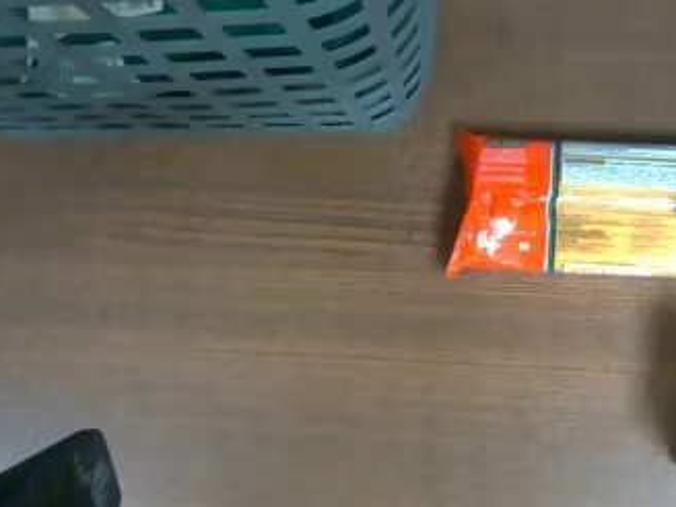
8.7 inches: is the spot at x=423, y=303 farther than that from the camera? (Y/N) Y
10 inches: is the spot at x=268, y=450 farther than that from the camera? (Y/N) Y
6.8 inches: is the spot at x=565, y=194 farther than that from the camera? (Y/N) Y
30 inches: is the spot at x=353, y=89 farther than that from the camera? (Y/N) N
40 inches: is the spot at x=293, y=155 farther than that from the camera? (Y/N) N
25 inches: is the spot at x=132, y=184 farther than that from the camera? (Y/N) N
What's the camera's distance to the spot at x=155, y=345? Tell me briefly. Approximately 18.5 inches.
How far do you reckon the spot at x=268, y=450 is from the spot at x=353, y=89? Tell me briefly. My estimate is 9.2 inches.
